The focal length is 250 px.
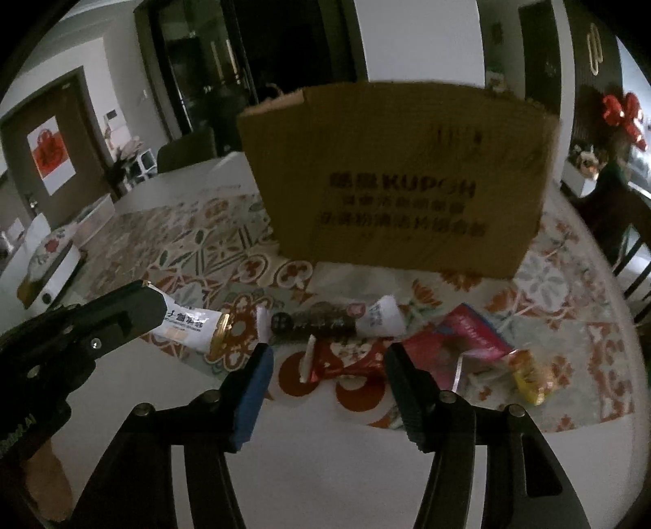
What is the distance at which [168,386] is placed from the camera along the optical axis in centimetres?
17.2

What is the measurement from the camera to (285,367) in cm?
17.5

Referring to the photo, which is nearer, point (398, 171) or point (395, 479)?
point (395, 479)

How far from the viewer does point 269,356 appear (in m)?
0.110

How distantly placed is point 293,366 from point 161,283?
227 millimetres

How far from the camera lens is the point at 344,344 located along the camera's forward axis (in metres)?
0.170

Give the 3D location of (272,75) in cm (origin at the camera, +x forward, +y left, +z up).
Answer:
(114.7, 35.3, 127.5)

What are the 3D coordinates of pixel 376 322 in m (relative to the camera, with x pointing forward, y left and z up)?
(0.171, -0.032, -0.029)

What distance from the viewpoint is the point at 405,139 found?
13.1cm

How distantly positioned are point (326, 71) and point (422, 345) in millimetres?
1600

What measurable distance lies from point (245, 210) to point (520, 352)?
0.378 metres

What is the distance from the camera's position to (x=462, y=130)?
0.113m

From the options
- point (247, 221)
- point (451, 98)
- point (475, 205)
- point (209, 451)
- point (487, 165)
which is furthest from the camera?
point (247, 221)

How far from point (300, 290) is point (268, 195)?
0.289 feet

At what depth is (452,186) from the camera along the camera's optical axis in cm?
14.4

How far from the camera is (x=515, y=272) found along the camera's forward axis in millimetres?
179

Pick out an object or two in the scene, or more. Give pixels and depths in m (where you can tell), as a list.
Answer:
- red wrapped snack (345, 360): 0.162 m
- white snack packet (191, 326): 0.112 m
- white appliance (62, 276)
- yellow candy (533, 377): 0.114 m
- pink packet (468, 346): 0.140 m

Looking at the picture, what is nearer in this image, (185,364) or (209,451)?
(209,451)
